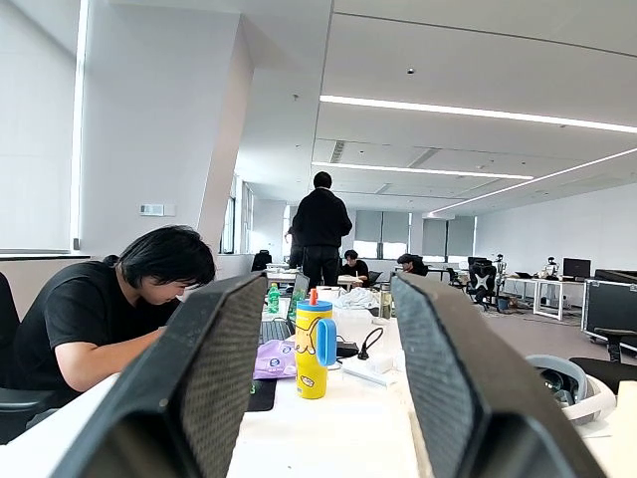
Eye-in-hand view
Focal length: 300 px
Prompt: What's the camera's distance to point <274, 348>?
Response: The camera is 76.1 cm from point <274, 348>.

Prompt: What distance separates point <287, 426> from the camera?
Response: The camera is 54.9 cm from point <287, 426>.

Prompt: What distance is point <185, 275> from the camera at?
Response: Looks like 95.4 cm.

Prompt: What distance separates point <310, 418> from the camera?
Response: Its depth is about 57.6 cm.

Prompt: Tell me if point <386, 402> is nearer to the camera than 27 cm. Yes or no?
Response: No.

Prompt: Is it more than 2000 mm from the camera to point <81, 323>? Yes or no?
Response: No.

